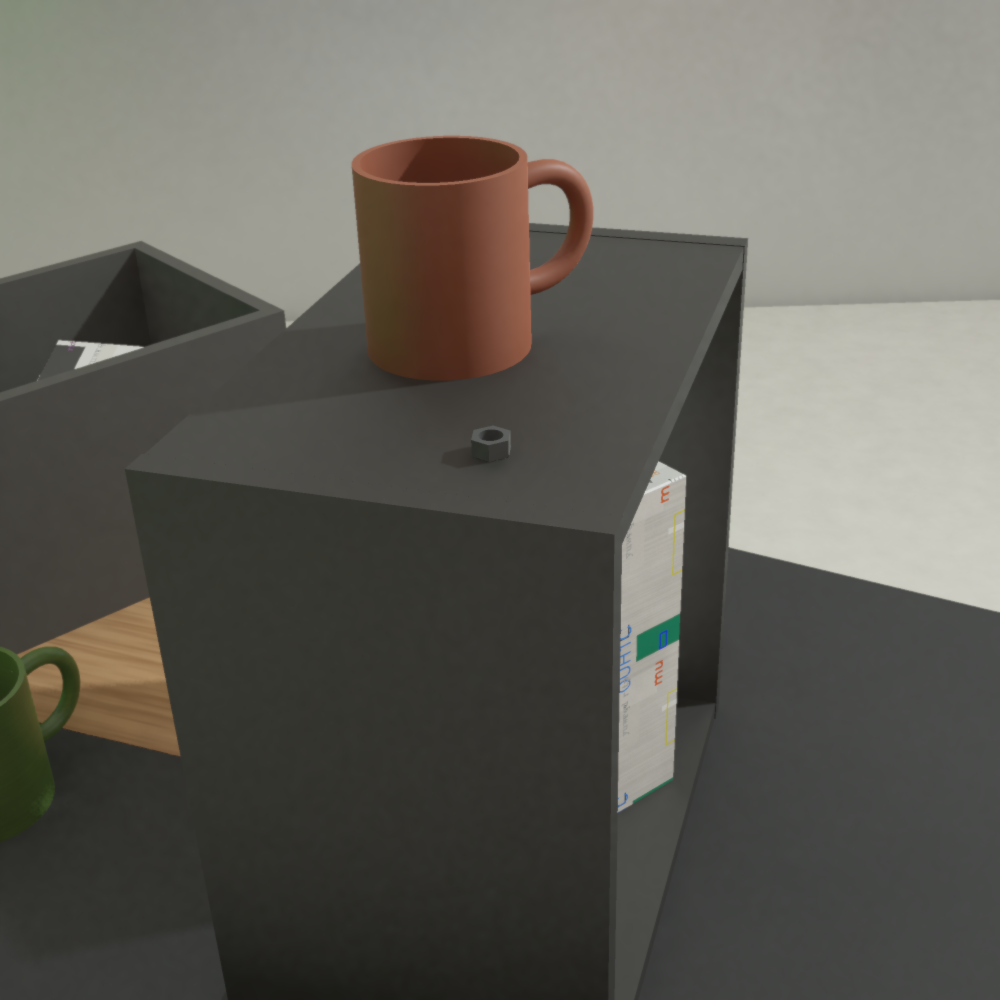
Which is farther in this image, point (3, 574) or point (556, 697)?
point (3, 574)

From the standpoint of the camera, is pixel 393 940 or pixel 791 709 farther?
pixel 791 709

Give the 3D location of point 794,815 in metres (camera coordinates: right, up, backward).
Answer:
(0.156, -0.167, -0.713)

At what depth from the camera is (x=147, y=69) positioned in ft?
11.241

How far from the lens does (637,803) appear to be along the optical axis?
70.8 centimetres

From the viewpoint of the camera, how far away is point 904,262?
145.27 inches

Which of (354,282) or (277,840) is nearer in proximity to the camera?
(277,840)

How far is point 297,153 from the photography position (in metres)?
3.535

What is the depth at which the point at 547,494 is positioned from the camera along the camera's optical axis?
0.441 m

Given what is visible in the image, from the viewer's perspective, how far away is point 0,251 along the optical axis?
3.667m

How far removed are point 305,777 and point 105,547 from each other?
1.346ft

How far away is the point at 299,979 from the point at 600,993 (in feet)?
0.448

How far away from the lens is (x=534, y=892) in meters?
0.507

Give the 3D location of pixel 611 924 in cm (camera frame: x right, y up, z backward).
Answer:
(4.2, -16.0, -50.8)

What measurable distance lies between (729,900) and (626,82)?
306.5 centimetres

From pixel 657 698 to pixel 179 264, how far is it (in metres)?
0.512

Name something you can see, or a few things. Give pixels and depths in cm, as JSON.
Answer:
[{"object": "nut", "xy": [491, 443], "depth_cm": 45.9}]

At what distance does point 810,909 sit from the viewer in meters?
0.656
